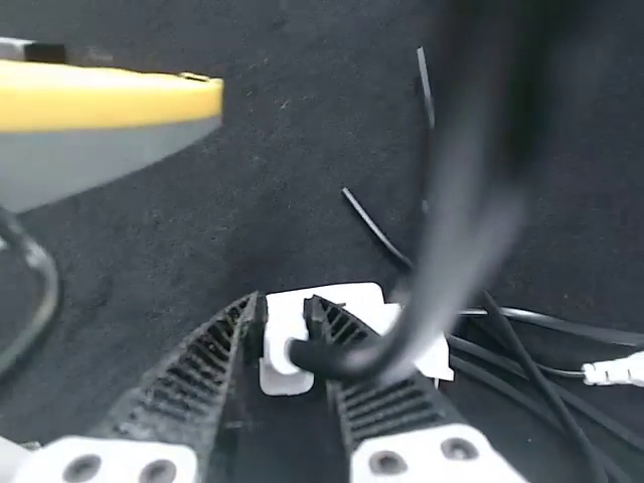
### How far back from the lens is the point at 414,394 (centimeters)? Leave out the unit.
8.9

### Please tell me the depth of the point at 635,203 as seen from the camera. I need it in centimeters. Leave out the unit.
19.7

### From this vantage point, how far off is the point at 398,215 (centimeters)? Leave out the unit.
20.8

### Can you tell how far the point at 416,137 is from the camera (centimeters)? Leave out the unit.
22.1

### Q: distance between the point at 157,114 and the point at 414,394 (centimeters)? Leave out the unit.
8.1

